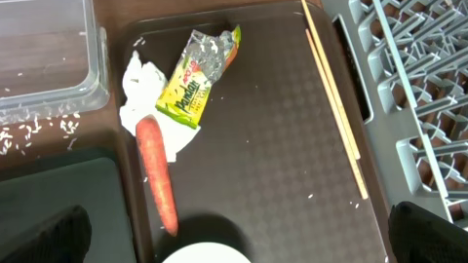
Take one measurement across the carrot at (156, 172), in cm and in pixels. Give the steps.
Actual span ~ 13.1 cm
Opposite edges: (145, 117), (168, 231)
Apparent span = sqrt((168 - 145)**2 + (231 - 117)**2) = 116 px
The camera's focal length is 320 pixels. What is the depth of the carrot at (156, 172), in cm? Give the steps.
Depth = focal length * actual span / apparent span = 320 * 13.1 / 116 = 36.1 cm
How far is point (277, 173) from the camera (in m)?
0.393
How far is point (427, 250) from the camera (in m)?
0.078
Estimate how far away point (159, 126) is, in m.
0.369
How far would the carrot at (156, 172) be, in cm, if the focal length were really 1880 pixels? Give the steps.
Depth = focal length * actual span / apparent span = 1880 * 13.1 / 116 = 212.3 cm
